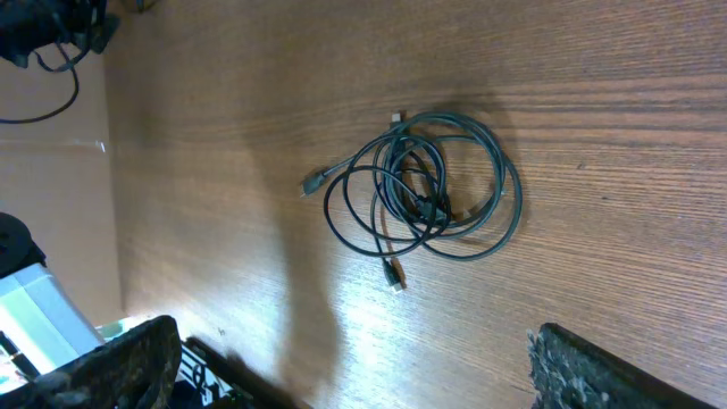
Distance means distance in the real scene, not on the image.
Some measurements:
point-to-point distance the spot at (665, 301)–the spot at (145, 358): 25.1 centimeters
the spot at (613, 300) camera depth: 22.0 centimeters
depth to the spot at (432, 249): 29.6 centimeters
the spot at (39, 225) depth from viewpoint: 73.6 centimeters
